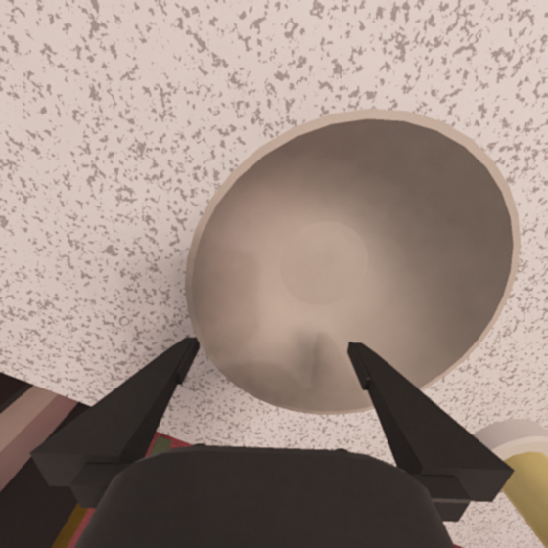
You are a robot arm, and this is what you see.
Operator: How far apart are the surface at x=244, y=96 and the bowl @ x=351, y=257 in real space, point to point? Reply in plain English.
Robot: The surface at x=244, y=96 and the bowl @ x=351, y=257 are 11.4cm apart.
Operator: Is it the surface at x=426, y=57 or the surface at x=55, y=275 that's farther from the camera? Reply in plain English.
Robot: Of the surface at x=426, y=57 and the surface at x=55, y=275, the more remote from the camera is the surface at x=55, y=275.
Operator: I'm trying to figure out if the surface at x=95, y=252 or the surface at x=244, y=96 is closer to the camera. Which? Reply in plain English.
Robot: The nearer to the camera, of the surface at x=95, y=252 and the surface at x=244, y=96, is the surface at x=244, y=96.
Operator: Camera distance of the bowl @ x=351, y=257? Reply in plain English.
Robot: From the viewpoint of this photo, the bowl @ x=351, y=257 is 15.0cm away.
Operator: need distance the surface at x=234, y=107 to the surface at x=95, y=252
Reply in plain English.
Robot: A straight line from the surface at x=234, y=107 to the surface at x=95, y=252 would be 12.8cm long.
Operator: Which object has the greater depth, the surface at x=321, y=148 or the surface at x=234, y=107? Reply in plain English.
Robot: Of the surface at x=321, y=148 and the surface at x=234, y=107, the one sitting further away is the surface at x=234, y=107.
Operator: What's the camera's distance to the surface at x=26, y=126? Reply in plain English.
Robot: From the lens, the surface at x=26, y=126 is about 12.1cm away.
